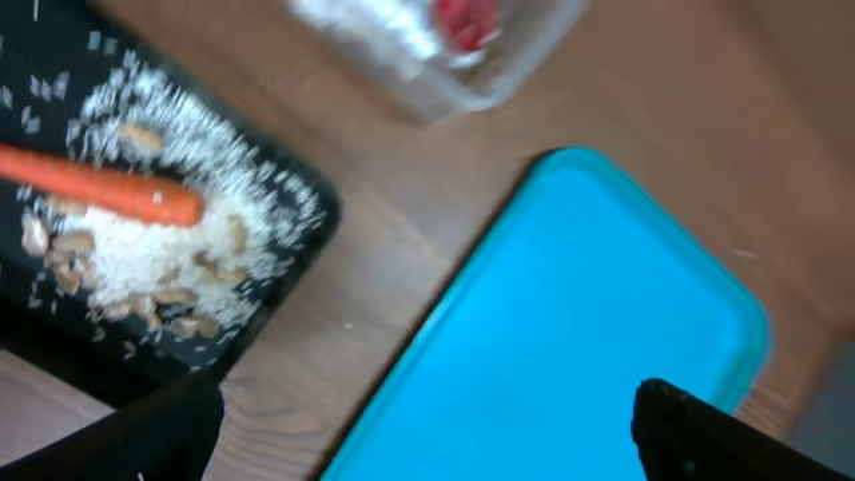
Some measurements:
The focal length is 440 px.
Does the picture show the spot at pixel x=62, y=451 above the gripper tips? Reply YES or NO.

NO

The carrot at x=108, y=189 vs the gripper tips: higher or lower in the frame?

Higher

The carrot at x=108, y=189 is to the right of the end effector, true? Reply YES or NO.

NO

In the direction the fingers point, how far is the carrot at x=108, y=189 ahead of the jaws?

Roughly 0.180 metres

